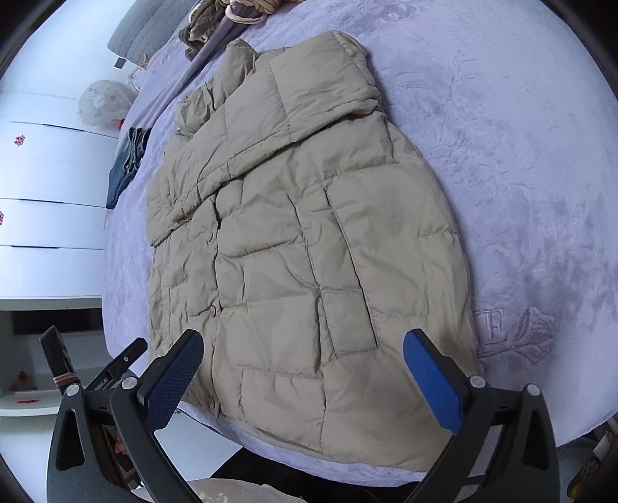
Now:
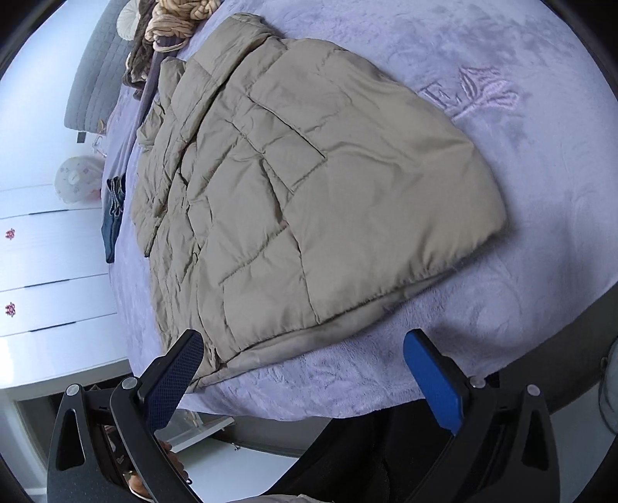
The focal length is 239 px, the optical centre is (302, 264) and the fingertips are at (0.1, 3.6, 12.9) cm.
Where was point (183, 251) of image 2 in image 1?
[201, 296]
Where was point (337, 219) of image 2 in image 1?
[363, 410]
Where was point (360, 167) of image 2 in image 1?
[398, 384]
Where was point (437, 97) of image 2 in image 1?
[493, 327]
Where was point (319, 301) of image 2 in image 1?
[327, 446]
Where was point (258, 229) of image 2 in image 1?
[293, 359]
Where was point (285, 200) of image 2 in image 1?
[328, 357]
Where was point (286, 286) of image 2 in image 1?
[306, 422]
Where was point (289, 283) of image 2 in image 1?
[309, 421]
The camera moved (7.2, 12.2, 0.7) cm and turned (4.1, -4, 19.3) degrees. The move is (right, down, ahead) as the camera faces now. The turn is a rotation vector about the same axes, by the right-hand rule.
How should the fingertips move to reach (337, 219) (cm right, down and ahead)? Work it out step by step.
In image 1: (363, 410)
Lens distortion: too large to triangulate
Estimated depth ≈ 13.0 cm
Right of the camera = (x - centre x) × depth / focal length = (337 - 302) × 13.0 / 239 = 1.9 cm
Down from the camera = (y - centre y) × depth / focal length = (219 - 264) × 13.0 / 239 = -2.4 cm
Offset = (right, down, depth) - fingertips = (1.9, -2.4, 13.0) - (0.1, 3.6, 12.9) = (1.8, -6.0, 0.1) cm
Would the fingertips close on that exact spot? no
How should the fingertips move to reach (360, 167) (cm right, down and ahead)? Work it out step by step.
In image 1: (398, 384)
Lens distortion: too large to triangulate
Estimated depth ≈ 12.3 cm
Right of the camera ≈ 3.2 cm
Down from the camera ≈ -5.5 cm
Offset = (right, down, depth) - fingertips = (3.2, -5.5, 12.3) - (0.1, 3.6, 12.9) = (3.1, -9.1, -0.6) cm
Would the fingertips close on that exact spot? no
